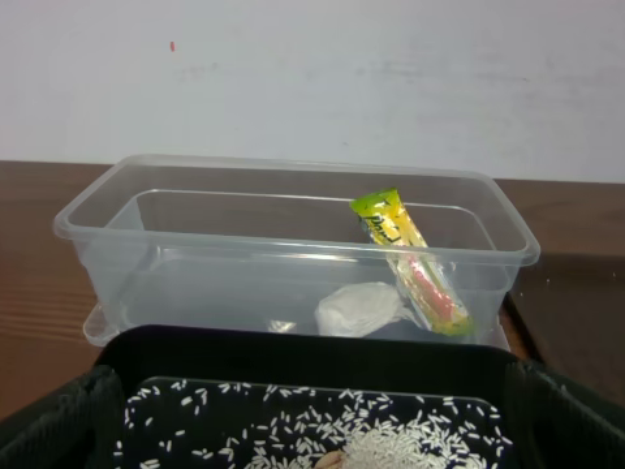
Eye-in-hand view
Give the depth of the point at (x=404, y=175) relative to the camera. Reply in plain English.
The z-distance from the camera to the point at (x=404, y=175) is 0.368 meters.
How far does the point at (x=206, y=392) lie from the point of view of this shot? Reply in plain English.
The estimated depth of the point at (x=206, y=392) from the camera is 0.279 meters.
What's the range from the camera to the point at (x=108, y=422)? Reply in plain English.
From the viewpoint of this photo, the point at (x=108, y=422) is 0.090 meters away.
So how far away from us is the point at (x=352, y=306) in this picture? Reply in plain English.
In this image, the depth of the point at (x=352, y=306) is roughly 0.309 meters.
